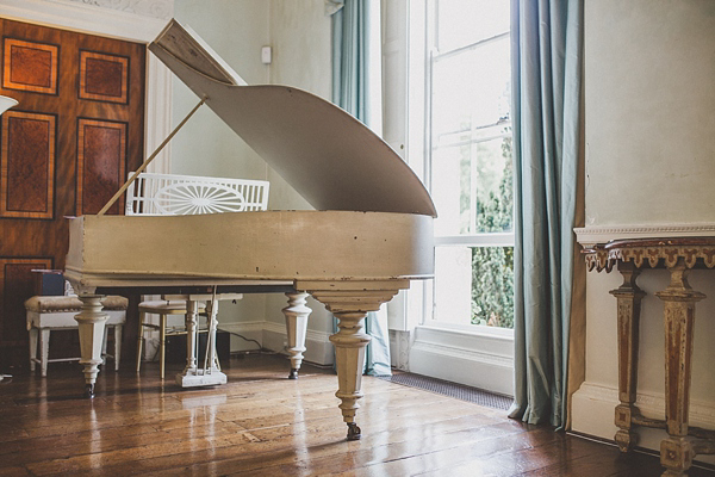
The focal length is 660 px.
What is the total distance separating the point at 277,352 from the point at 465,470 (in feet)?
9.72

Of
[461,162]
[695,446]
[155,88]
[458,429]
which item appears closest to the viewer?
[695,446]

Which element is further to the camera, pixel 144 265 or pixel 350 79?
pixel 350 79

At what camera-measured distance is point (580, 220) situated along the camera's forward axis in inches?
111

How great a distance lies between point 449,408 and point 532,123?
1.40m

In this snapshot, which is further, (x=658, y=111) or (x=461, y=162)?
(x=461, y=162)

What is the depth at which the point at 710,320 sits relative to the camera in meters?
2.38

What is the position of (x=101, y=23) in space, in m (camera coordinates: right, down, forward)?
(-1.80, -1.51, 4.65)

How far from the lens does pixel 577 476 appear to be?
2.23m

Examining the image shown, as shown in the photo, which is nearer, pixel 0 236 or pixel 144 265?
pixel 144 265

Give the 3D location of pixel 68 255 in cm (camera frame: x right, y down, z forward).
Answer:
(-140, 8, 320)

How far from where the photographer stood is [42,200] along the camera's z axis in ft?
14.8

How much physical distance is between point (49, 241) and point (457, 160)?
9.18 ft

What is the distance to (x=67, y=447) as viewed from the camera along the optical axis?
2.52 metres

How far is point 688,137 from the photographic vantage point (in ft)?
7.98

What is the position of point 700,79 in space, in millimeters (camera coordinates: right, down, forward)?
(1242, -577, 2398)

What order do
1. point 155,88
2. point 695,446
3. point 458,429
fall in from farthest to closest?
point 155,88 > point 458,429 > point 695,446

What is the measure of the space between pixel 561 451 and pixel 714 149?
124 centimetres

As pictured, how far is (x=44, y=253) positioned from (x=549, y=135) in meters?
3.41

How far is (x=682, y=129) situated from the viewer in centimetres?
245

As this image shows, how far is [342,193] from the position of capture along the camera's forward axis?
9.36 ft

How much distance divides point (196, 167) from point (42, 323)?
1.67 m

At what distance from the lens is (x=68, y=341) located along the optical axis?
4.53 metres
